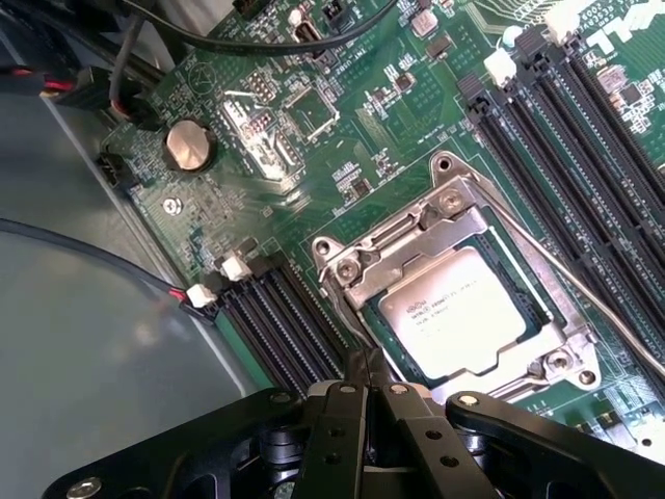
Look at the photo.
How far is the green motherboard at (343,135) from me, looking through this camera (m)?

Roughly 0.157 metres from the viewpoint.

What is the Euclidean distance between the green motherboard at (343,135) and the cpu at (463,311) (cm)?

8.0 centimetres or so.

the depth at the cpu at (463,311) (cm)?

Roughly 15.0 centimetres.

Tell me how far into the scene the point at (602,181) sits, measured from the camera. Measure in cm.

13.5 centimetres.

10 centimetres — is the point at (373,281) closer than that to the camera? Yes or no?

No.

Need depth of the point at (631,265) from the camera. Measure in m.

Close to 0.137 metres.

